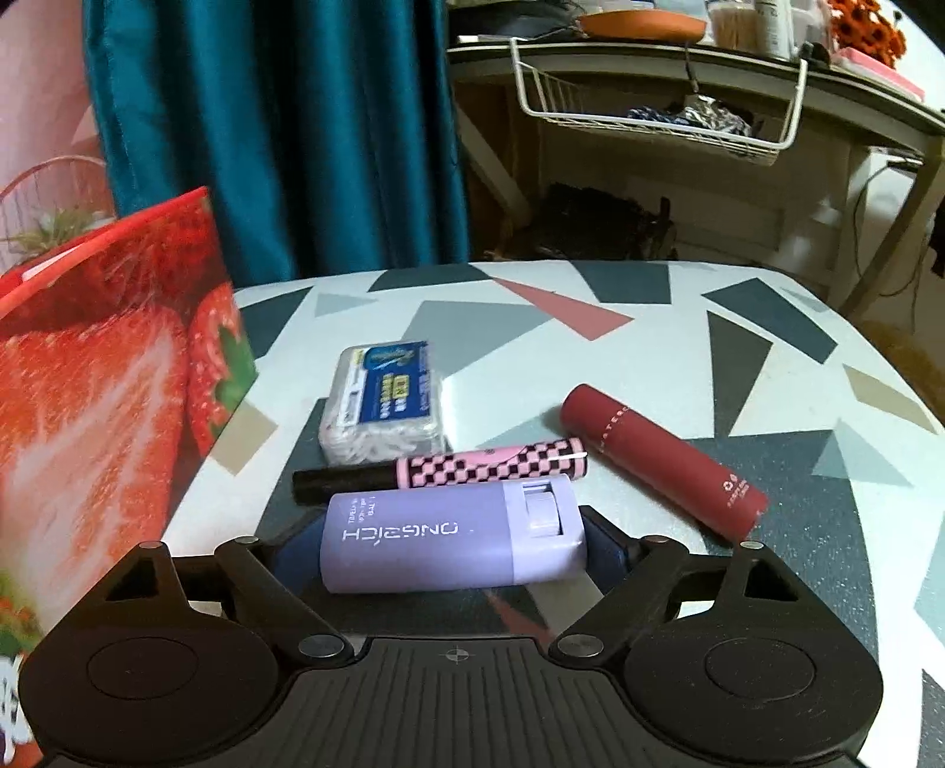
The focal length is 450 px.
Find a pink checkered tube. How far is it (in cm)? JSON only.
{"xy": [473, 465], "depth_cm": 17.6}
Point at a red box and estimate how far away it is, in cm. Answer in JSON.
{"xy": [107, 384], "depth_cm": 14.2}
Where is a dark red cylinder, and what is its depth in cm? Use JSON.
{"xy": [662, 458], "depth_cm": 16.8}
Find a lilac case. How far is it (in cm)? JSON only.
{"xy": [452, 535], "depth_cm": 11.9}
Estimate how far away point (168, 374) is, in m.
0.185
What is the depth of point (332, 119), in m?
0.378
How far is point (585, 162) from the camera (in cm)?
90.2
